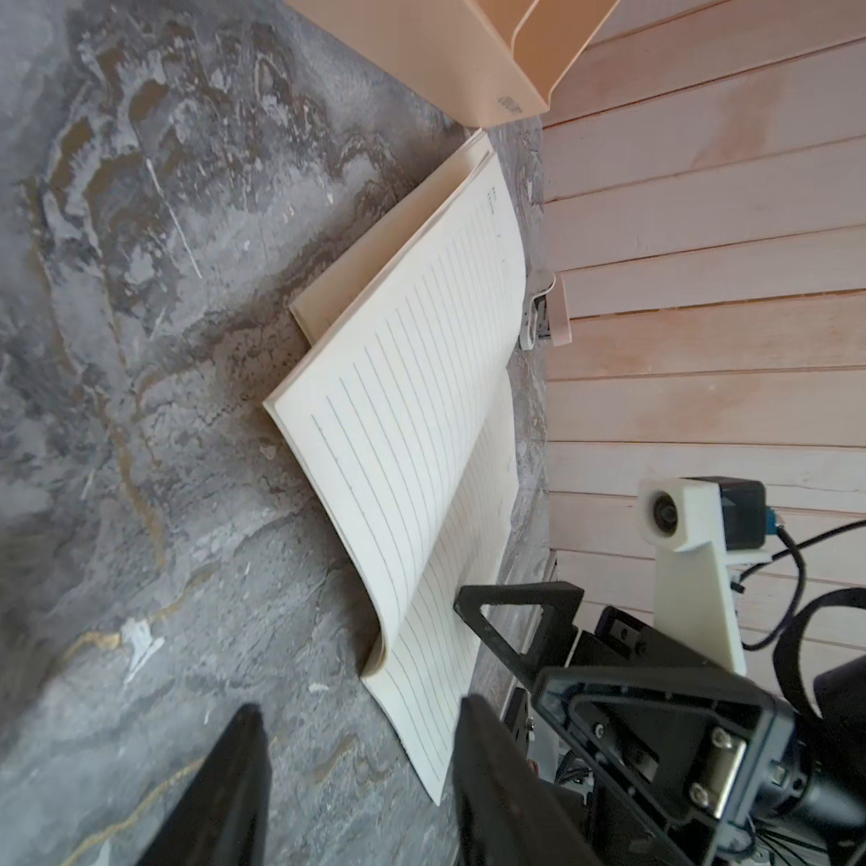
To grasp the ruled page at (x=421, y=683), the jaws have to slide right.
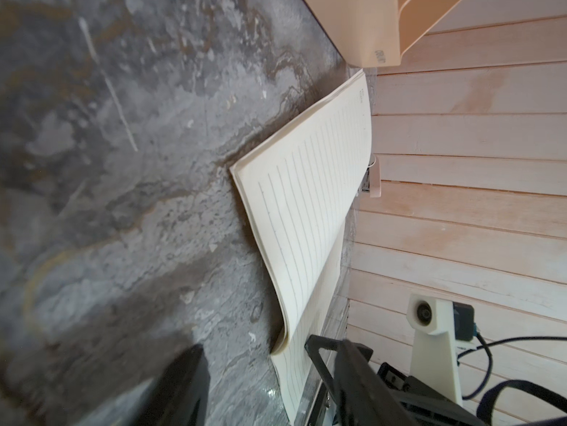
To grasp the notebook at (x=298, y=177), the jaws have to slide right.
